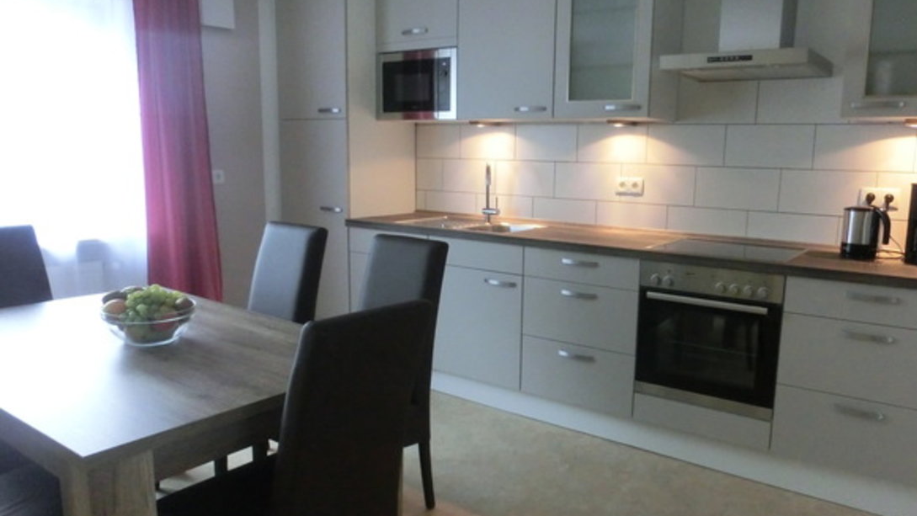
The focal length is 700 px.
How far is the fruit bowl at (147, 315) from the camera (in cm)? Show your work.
Opposite edges: (100, 312), (194, 312)
Real size ≈ 29.9 cm
Size in the image = 194 - 100 = 94 px
Distance from the camera = focal length · real size / size in the image = 700 · 29.9 / 94 = 222.7 cm
